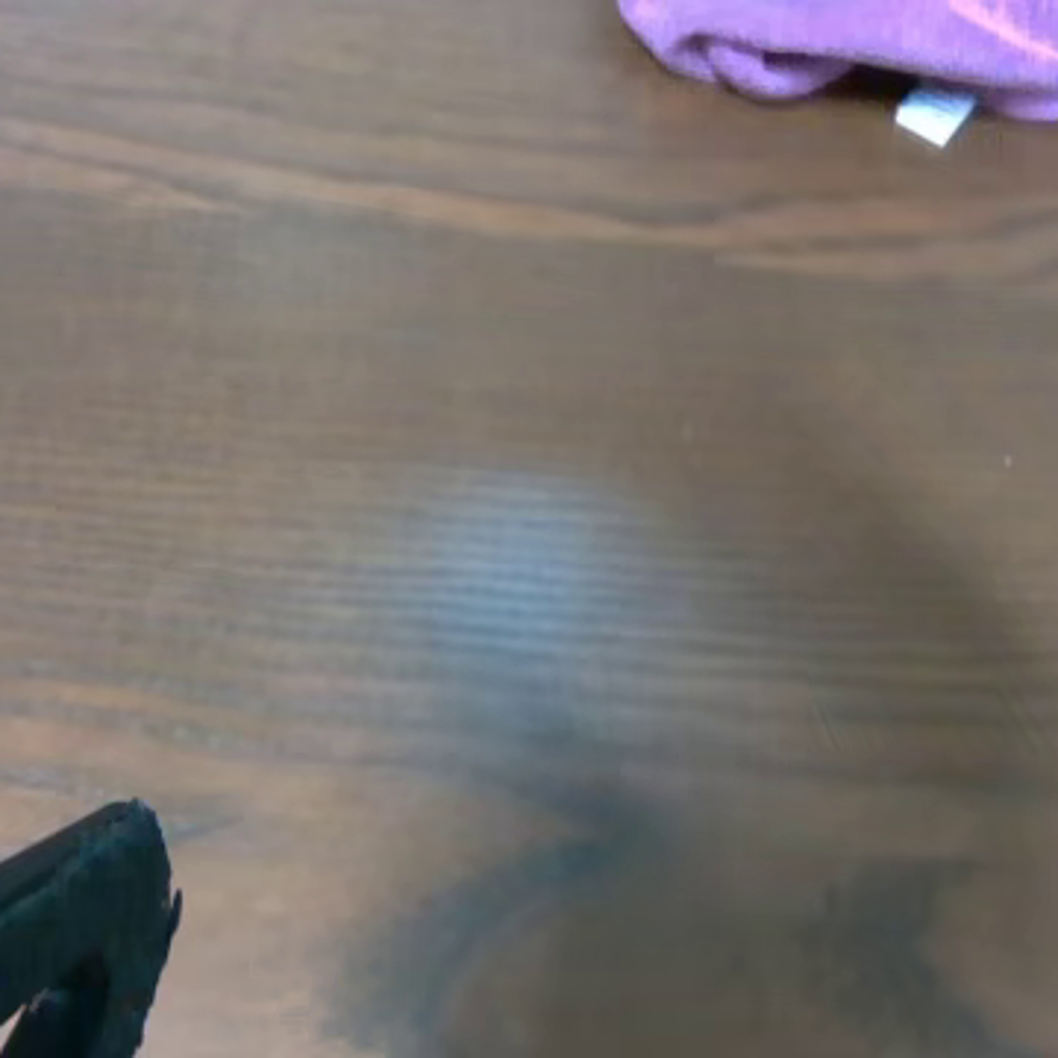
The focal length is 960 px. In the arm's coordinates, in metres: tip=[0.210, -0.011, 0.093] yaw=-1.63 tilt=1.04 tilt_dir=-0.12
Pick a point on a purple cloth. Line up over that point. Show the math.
Purple cloth: at (1027, 48)
Going straight down, the gripper lands at: (554, 1019)
Error right in the image ≈ 0.145 m
Error up in the image ≈ 0.288 m
Image right, in the arm's axes = (cos(yaw), sin(yaw)) = (cos(-1.63), sin(-1.63)) = (-0.059, -0.998)
Image up, in the arm's axes = (-sin(yaw), cos(yaw)) = (0.998, -0.059)
Move = error right × image right + error up × image up = 0.145 × (-0.059, -0.998) + 0.288 × (0.998, -0.059) = (0.279, -0.162) m
New position = tip + move = (0.210, -0.011) + (0.279, -0.162) = (0.489, -0.173) m
Length of the move = √(0.279² + (-0.162)²) = 0.323 m
Already lined up (within 0.02 m)? 0.323 ≥ 0.02, so no
